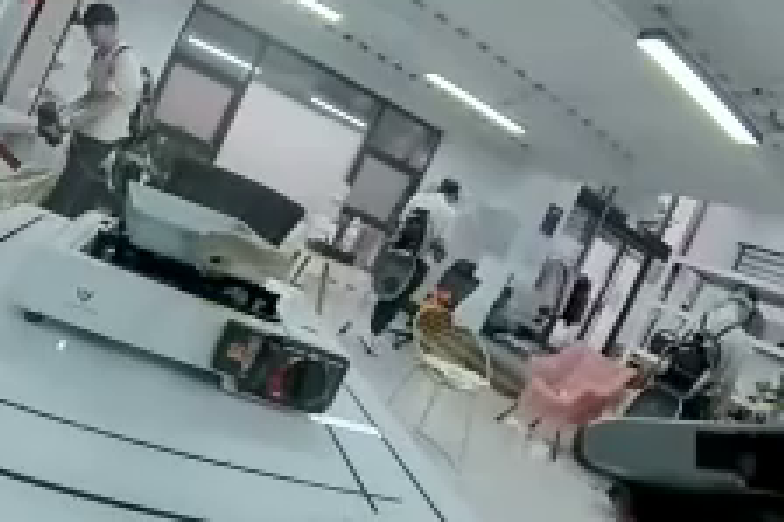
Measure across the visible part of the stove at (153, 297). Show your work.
Physical size ≈ 32.3 cm
Endpoints: (30, 253), (343, 365)
Apparent size = √((343 − 30)² + (365 − 253)²) = 332 px
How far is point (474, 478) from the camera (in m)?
2.701
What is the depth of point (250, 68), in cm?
489.9
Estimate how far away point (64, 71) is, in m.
3.863
